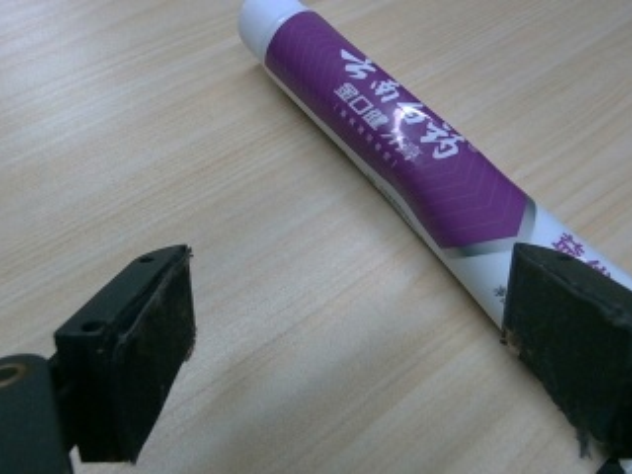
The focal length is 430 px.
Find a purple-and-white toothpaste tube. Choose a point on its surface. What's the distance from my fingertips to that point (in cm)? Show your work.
Where the fingertips would meet: at (352, 265), depth ≈ 11.4 cm
Purple-and-white toothpaste tube: at (469, 212), depth ≈ 12.8 cm
Ahead = object depth - fingertip depth = 12.8 - 11.4 = 1.4 cm
Right of the fingertips ≈ 3.6 cm
Down from the fingertips ≈ -1.5 cm
Distance = √(ahead² + right² + down²) = √(1.4² + 3.6² + (-1.5)²) = 4.1 cm
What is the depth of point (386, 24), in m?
0.21
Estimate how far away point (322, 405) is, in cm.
12.1
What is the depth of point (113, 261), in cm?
14.0
